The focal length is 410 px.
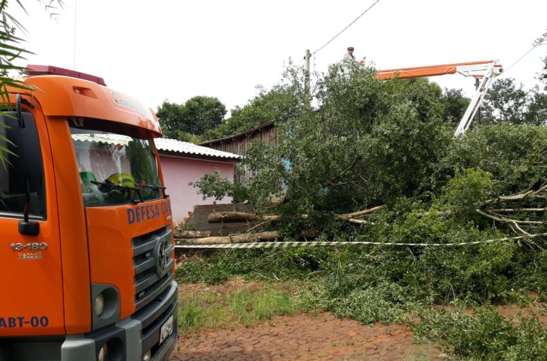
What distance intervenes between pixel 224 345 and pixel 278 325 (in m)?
0.88

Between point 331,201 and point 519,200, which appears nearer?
point 519,200

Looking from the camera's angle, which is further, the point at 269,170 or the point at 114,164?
the point at 269,170

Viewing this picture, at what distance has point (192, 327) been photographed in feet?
17.4

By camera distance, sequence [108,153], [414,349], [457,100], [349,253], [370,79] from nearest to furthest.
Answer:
[108,153], [414,349], [349,253], [370,79], [457,100]

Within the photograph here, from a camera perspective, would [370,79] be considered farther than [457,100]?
No

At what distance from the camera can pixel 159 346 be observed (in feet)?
11.2

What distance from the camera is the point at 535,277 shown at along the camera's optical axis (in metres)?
6.16

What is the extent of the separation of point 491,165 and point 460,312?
13.9 feet

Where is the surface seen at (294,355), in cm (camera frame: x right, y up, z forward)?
(23, -193, 450)

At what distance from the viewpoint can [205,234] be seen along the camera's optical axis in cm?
930

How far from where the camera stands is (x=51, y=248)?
102 inches

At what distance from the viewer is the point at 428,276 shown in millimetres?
6141

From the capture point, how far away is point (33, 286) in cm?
257

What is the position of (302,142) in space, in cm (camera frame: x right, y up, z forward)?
(58, 75, 811)

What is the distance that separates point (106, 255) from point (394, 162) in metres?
6.73

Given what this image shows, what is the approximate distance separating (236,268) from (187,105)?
3000cm

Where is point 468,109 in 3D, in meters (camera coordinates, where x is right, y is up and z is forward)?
(6.03, 2.18, 12.66)

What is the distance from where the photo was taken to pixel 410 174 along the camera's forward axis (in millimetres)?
8594

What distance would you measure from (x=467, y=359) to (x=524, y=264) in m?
3.45

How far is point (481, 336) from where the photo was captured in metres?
4.14

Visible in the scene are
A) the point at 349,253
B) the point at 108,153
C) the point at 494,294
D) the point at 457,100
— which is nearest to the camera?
the point at 108,153

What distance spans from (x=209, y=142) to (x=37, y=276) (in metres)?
18.0
